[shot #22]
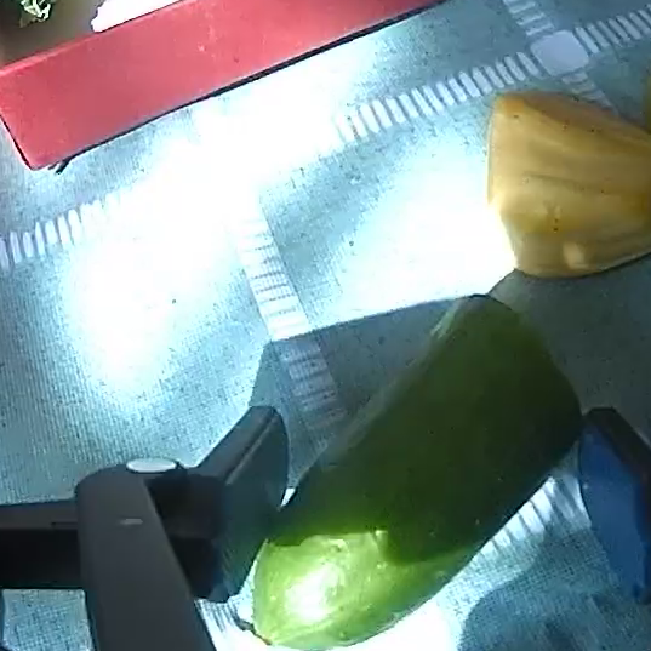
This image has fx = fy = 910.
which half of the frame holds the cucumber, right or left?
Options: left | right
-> right
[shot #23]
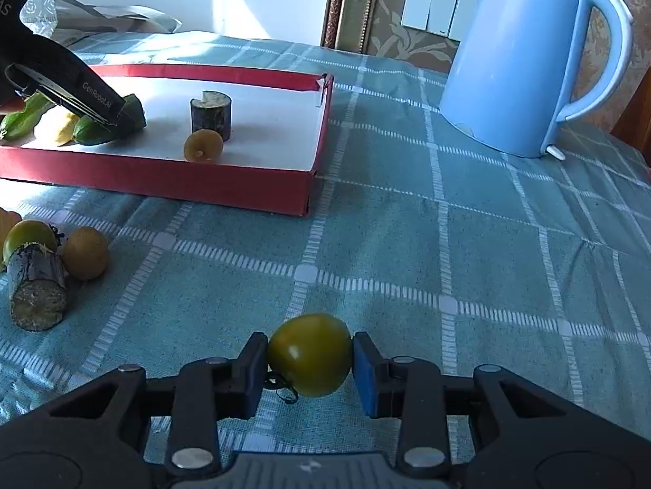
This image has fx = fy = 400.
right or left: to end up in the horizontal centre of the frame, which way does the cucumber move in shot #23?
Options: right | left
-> right
